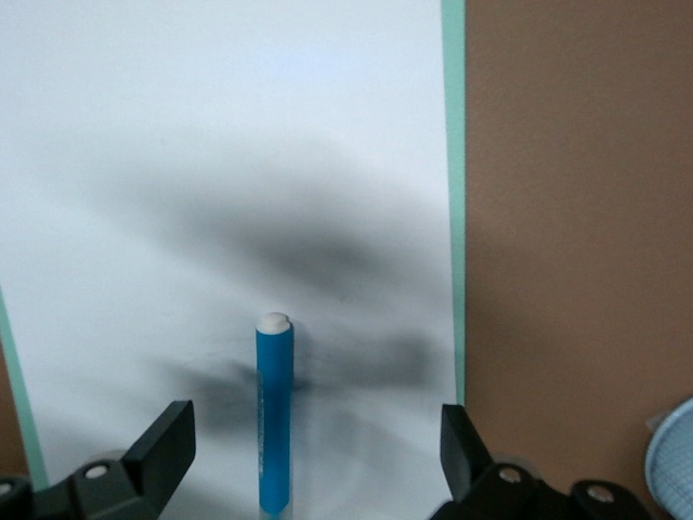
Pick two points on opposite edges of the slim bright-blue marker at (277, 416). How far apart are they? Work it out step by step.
Real size ~ 1.5 cm
Endpoints: (258, 416), (290, 416)
Size in the image = 290 - 258 = 32 px
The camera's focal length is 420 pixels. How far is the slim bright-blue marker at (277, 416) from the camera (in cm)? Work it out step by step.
Distance = focal length * real size / size in the image = 420 * 1.5 / 32 = 19.7 cm
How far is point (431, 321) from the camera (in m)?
0.201
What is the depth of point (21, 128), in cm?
18.0
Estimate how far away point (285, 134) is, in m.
0.183
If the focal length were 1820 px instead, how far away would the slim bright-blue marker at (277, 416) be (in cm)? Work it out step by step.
Distance = focal length * real size / size in the image = 1820 * 1.5 / 32 = 85.3 cm
